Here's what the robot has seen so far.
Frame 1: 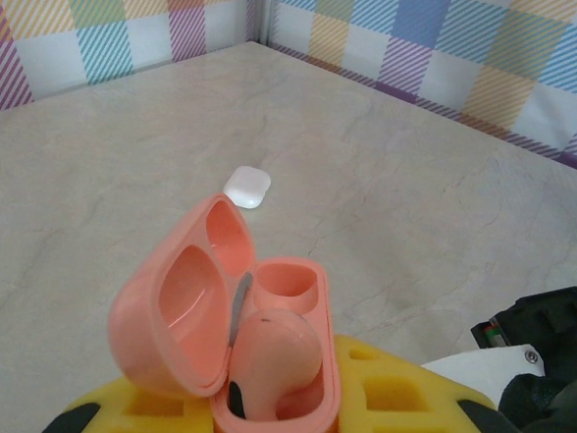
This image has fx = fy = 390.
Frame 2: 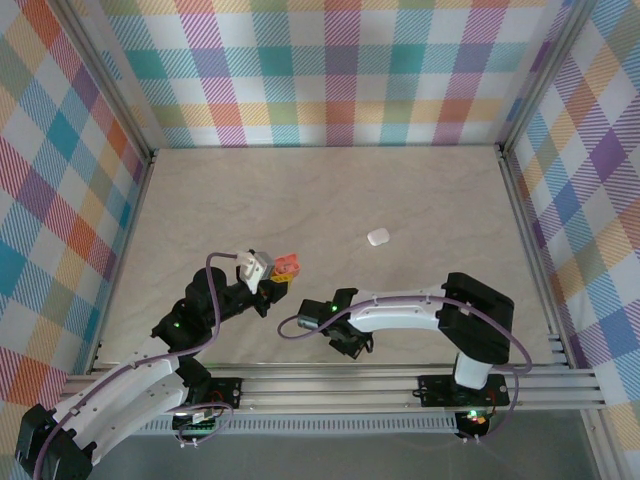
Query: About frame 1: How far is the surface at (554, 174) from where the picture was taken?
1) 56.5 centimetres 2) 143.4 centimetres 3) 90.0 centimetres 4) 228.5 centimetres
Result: 1)
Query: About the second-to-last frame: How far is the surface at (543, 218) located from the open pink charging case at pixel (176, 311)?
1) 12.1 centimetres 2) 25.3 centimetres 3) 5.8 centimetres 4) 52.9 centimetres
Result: 4)
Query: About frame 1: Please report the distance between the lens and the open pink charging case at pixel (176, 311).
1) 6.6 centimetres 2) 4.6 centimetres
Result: 1)
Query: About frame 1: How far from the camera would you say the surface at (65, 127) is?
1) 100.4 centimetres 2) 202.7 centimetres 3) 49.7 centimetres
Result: 3)
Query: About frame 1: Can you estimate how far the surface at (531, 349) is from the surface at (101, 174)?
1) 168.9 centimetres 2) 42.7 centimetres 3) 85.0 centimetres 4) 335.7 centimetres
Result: 2)
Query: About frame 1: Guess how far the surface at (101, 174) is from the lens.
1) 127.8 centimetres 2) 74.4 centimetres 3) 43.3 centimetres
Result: 3)
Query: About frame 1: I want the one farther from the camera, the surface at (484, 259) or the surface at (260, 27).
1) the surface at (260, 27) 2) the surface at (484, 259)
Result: 1)
